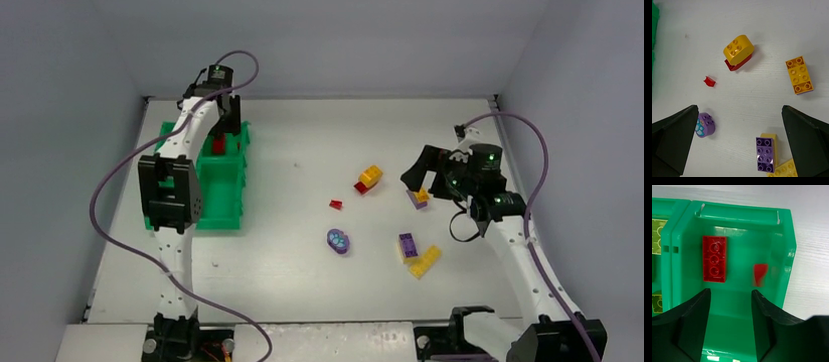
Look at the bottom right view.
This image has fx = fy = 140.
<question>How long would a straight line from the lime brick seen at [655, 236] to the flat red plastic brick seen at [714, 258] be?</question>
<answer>8.7 cm</answer>
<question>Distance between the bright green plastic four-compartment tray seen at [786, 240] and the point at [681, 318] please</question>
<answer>11.2 cm</answer>
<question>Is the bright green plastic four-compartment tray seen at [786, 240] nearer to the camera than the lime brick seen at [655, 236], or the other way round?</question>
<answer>The bright green plastic four-compartment tray</answer>
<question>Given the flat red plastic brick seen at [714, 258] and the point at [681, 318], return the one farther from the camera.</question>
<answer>The flat red plastic brick seen at [714, 258]</answer>
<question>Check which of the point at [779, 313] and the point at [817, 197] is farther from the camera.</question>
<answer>The point at [817, 197]</answer>
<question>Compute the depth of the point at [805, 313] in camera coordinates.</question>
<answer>23.7 cm</answer>
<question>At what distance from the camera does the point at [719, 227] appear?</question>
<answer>20.2 cm</answer>
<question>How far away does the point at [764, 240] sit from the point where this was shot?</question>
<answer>20.5 cm</answer>
